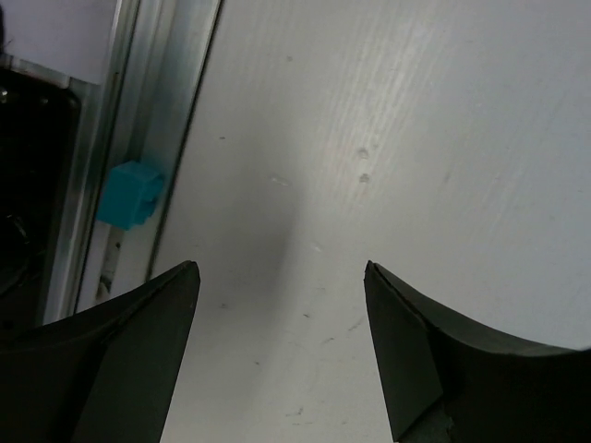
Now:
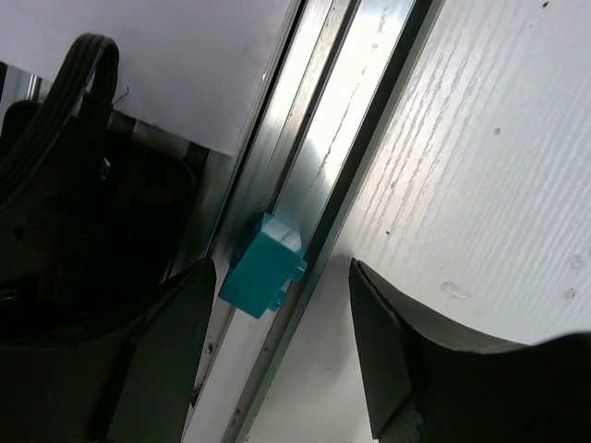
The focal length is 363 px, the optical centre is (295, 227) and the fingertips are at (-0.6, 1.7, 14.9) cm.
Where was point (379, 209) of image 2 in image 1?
[213, 120]
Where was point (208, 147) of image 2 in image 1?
[84, 80]
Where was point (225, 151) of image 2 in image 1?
[96, 82]
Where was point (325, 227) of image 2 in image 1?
[180, 141]
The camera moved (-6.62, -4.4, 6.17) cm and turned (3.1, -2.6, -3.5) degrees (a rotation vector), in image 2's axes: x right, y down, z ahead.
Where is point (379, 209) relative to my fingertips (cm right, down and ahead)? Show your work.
Same point in image 1: (213, 120)
Lens distortion: small
Without the rotation = (213, 120) rotated by (-3.1, 2.6, 3.5) degrees = (237, 138)
Shift in x = 237 − 379 = -142 px
Pixels from centre = 237 − 295 = -58 px
Depth = (focal length × move right − pixels from centre × move ahead) ÷ shift = (363 × (-6.62) − (-58) × 6.17) ÷ (-142) = (-2403.06 − (-357.86)) ÷ (-142) = -2045.2 ÷ (-142) = 14.4 cm
Right of the camera = (x − centre x) × depth ÷ focal length = (379 − 295) × 14.4 ÷ 363 = 3.3 cm
Down from the camera = (y − centre y) × depth ÷ focal length = (209 − 227) × 14.4 ÷ 363 = -0.7 cm
Offset = (right, down, depth) − fingertips = (3.3, -0.7, 14.4) − (-0.6, 1.7, 14.9) = (3.9, -2.4, -0.5) cm
Would the fingertips close on that exact spot? no
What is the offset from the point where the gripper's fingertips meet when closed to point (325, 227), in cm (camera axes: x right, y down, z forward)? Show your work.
Same point in image 1: (180, 141)
Lens distortion: small
Without the rotation = (180, 141) rotated by (-3.1, 2.6, 3.5) degrees = (204, 156)
Shift in x = 204 − 325 = -121 px
Pixels from centre = 204 − 295 = -91 px
Depth = (focal length × move right − pixels from centre × move ahead) ÷ shift = (363 × (-6.62) − (-91) × 6.17) ÷ (-121) = (-2403.06 − (-561.47)) ÷ (-121) = -1841.59 ÷ (-121) = 15.2 cm
Right of the camera = (x − centre x) × depth ÷ focal length = (325 − 295) × 15.2 ÷ 363 = 1.3 cm
Down from the camera = (y − centre y) × depth ÷ focal length = (227 − 227) × 15.2 ÷ 363 = 0.0 cm
Offset = (right, down, depth) − fingertips = (1.3, 0.0, 15.2) − (-0.6, 1.7, 14.9) = (1.9, -1.7, 0.3) cm
Would the fingertips close on that exact spot? maybe
